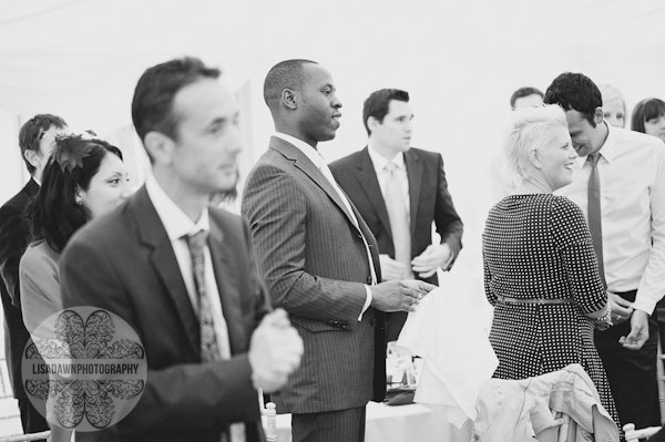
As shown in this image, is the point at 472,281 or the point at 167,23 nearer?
the point at 167,23

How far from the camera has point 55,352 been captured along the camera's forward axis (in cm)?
290

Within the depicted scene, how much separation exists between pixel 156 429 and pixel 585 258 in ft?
6.31

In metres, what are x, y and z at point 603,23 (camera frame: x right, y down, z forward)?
(1.92, -1.40, 6.35)

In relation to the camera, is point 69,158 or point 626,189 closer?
point 69,158

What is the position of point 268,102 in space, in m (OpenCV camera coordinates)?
(-0.24, -0.44, 3.34)

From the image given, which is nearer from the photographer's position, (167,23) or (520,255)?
(520,255)

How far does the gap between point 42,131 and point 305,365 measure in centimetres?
212

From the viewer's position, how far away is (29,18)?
474 cm

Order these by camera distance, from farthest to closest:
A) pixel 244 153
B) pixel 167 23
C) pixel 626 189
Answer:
1. pixel 244 153
2. pixel 167 23
3. pixel 626 189

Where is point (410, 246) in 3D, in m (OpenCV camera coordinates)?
(0.44, 0.14, 5.09)

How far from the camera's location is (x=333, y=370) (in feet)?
10.00

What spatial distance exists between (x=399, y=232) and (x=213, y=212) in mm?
3248

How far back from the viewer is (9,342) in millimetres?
4051

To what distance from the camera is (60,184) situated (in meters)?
2.90

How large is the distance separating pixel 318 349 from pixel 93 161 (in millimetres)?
982

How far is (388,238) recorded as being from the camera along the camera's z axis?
505 cm

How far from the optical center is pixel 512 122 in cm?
338

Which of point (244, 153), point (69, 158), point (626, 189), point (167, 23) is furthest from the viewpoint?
point (244, 153)

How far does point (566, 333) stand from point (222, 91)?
1.94 metres

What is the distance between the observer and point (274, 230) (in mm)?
2969

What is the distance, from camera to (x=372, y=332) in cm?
321

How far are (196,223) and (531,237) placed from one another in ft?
5.60
